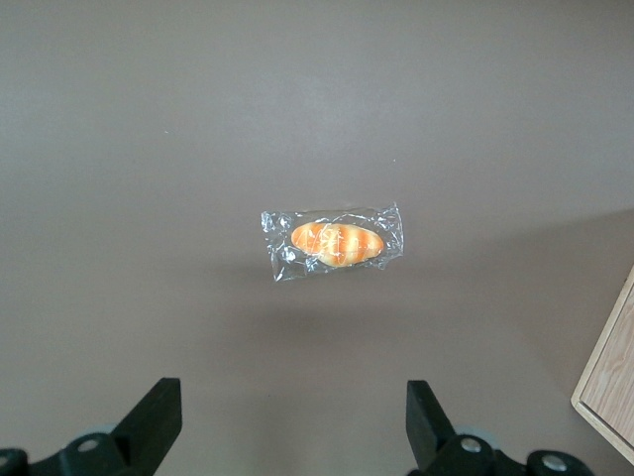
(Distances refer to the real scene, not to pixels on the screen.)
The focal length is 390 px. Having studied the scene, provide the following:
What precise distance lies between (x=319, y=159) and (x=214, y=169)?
0.159 metres

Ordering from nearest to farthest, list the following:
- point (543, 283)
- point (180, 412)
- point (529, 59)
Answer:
point (180, 412) → point (529, 59) → point (543, 283)

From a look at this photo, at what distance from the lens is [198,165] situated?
577mm

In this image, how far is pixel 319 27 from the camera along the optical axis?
1.780ft

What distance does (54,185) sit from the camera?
1.925 feet

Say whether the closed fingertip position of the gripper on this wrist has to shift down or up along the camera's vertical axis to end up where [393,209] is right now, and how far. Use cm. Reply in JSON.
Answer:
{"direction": "up", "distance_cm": 10.3}

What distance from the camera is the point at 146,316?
0.621 m

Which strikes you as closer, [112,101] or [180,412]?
[180,412]

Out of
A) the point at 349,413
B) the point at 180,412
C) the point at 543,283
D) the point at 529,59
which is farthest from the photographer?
the point at 349,413

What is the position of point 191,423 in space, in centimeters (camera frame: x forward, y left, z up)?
(65.2, 21.9, -30.8)

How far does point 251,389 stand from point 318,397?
0.371 feet

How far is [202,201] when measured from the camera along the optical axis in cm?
58.6

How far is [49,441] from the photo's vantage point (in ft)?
2.166

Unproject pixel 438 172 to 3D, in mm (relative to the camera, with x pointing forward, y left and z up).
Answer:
(568, -175, 105)

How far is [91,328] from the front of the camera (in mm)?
626

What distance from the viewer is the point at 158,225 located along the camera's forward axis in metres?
0.594

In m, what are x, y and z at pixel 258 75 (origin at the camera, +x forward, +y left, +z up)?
(0.555, 0.090, 0.242)

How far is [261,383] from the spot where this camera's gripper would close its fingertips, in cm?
51.3

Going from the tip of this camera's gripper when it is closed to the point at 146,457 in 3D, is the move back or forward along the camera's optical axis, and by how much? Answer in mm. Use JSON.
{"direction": "back", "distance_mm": 44}

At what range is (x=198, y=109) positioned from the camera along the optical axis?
56.4cm

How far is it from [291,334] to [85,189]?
39.1cm

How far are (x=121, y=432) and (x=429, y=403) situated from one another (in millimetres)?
94

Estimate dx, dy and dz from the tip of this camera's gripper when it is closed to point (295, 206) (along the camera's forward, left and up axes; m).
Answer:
(0.420, 0.024, 0.108)

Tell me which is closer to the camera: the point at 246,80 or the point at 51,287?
the point at 246,80

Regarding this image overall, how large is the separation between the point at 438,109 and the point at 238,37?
306mm

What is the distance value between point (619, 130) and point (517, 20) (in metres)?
0.216

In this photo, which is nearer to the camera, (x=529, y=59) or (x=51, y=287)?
(x=529, y=59)
